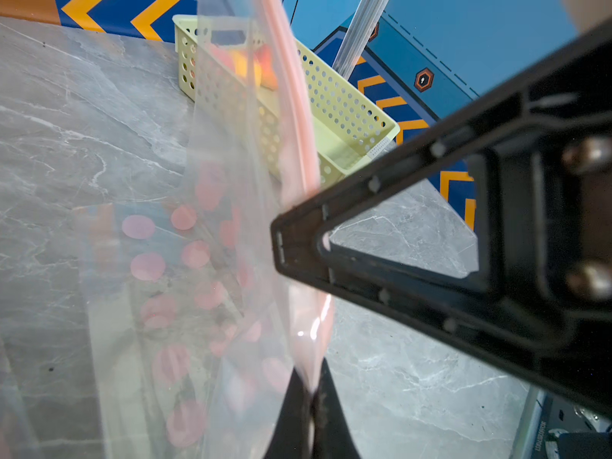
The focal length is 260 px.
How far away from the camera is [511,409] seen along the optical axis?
12.23 inches

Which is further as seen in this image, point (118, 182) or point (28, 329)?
point (118, 182)

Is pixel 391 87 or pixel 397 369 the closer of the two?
pixel 397 369

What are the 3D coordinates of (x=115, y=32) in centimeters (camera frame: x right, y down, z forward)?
(-30.6, -29.8, 41.8)

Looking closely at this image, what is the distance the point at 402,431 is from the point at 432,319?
0.25 metres

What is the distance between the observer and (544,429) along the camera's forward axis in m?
0.30

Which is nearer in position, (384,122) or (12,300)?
(12,300)

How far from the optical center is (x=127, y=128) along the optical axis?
1.002 ft

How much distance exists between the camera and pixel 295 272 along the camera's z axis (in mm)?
75

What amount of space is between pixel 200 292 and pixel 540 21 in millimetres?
661

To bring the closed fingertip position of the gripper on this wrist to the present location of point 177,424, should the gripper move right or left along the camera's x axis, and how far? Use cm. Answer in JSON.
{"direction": "left", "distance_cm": 9.4}

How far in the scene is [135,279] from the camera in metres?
0.23

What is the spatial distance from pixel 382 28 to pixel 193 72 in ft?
1.71

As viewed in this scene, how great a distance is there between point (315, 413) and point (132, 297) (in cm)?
20.7

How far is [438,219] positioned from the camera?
479 millimetres

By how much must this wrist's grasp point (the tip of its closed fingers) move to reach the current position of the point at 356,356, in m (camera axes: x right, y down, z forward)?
(0.050, 0.074, 0.172)

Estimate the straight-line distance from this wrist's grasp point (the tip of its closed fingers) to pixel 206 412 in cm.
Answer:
15.0

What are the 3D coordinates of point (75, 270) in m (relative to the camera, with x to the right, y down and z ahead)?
(-0.184, 0.031, 0.212)

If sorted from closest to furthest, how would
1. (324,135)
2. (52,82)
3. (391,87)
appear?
(52,82) → (324,135) → (391,87)

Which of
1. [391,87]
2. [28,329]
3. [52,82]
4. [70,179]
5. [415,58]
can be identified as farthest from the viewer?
[391,87]

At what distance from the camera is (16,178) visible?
23.0 cm

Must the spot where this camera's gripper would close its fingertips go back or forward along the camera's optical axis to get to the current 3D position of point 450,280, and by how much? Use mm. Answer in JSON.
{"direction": "back", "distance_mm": 29}

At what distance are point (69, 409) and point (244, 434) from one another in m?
0.12

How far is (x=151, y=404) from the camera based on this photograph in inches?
7.38

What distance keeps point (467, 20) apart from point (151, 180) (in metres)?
0.64

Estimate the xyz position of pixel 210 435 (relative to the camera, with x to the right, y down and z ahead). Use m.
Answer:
(-0.069, 0.140, 0.192)

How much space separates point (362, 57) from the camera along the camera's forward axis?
689 mm
